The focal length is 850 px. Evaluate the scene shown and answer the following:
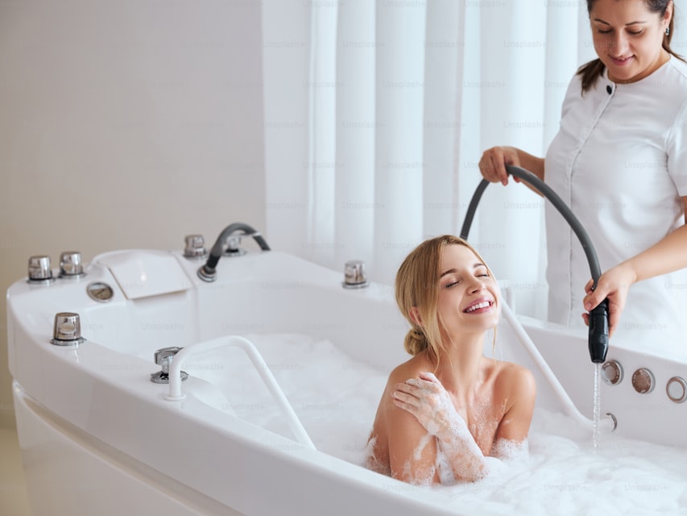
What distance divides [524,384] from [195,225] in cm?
175

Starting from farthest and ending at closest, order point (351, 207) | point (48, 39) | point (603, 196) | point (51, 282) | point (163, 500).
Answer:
point (48, 39), point (351, 207), point (51, 282), point (603, 196), point (163, 500)

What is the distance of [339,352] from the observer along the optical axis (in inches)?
81.2

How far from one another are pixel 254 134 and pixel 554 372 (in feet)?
4.90

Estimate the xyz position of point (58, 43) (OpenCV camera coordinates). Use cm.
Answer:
(-101, -76, 304)

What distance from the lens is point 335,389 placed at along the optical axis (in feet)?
6.11

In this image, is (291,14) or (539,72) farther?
(291,14)

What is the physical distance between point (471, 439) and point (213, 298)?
100 centimetres

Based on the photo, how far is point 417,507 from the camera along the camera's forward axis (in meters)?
0.96

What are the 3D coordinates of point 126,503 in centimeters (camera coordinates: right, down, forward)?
(-34, 38, 134)

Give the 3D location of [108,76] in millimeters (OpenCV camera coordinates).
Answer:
(-831, -642, 3016)

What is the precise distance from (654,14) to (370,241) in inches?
50.3

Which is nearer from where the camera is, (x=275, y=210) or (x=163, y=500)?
(x=163, y=500)

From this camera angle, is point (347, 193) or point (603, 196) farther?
point (347, 193)

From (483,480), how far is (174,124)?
198 centimetres

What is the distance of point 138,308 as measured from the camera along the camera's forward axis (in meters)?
2.04

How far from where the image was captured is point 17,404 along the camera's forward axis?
169cm

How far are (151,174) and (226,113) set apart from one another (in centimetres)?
38

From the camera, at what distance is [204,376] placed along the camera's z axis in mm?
1942

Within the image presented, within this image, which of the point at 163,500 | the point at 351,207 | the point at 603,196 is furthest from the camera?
the point at 351,207

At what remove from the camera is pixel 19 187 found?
3.17 m

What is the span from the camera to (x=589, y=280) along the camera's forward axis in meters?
1.54

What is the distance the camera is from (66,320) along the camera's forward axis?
1563 mm
